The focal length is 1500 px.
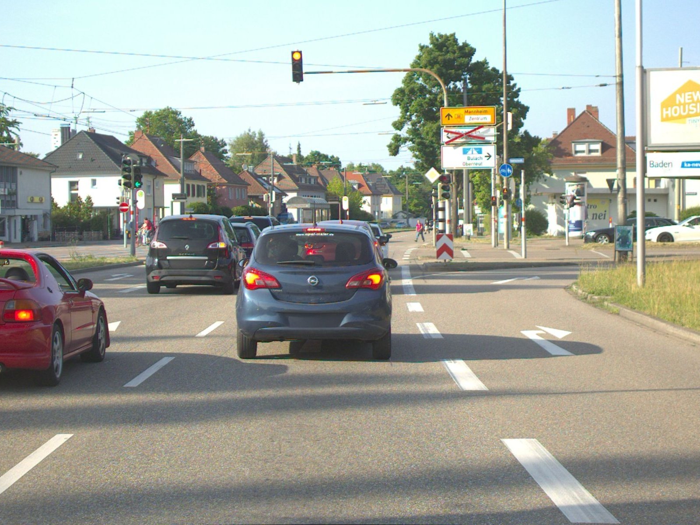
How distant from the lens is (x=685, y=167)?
2910 cm

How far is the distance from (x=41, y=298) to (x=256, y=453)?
3.64m

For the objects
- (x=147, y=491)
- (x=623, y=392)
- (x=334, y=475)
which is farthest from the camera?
(x=623, y=392)

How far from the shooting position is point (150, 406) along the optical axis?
12137 millimetres

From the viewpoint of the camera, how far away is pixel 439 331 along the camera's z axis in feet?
68.5

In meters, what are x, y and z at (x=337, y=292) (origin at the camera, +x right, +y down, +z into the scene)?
(-0.14, 0.31, 15.68)

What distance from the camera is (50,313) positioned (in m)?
12.7

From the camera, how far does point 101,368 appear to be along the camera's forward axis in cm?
1531

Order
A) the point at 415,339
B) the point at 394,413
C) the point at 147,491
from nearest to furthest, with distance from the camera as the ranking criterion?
the point at 147,491 → the point at 394,413 → the point at 415,339

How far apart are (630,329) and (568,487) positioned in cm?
1344

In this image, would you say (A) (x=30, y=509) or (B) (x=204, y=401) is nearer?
(A) (x=30, y=509)

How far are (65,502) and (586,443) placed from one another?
13.0ft

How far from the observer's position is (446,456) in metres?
9.95

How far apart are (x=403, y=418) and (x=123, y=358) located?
5.65m

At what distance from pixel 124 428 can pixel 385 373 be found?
460 cm

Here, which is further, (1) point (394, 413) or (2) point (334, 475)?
(1) point (394, 413)

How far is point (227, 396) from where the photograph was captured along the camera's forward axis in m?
13.1

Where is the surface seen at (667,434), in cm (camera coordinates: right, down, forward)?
(232, 125, 1099)

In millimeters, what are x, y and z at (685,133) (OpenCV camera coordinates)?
(6494, -2476, 29111)

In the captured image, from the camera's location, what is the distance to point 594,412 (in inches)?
477

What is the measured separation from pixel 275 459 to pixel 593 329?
1283cm

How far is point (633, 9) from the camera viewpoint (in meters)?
52.3

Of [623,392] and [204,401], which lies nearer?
[204,401]
